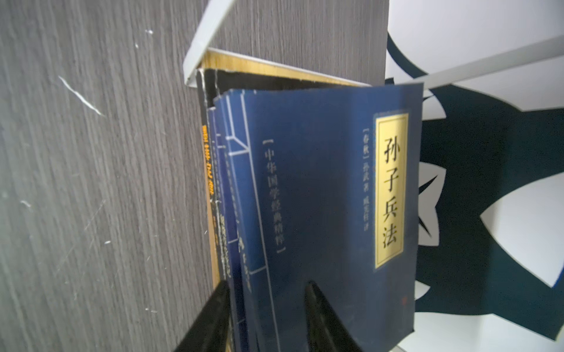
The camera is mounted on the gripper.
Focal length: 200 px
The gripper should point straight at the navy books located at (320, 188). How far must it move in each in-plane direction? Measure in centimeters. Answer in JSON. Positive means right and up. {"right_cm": 2.6, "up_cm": 3.9}
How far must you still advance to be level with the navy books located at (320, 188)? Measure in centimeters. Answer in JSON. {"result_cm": 2.3}
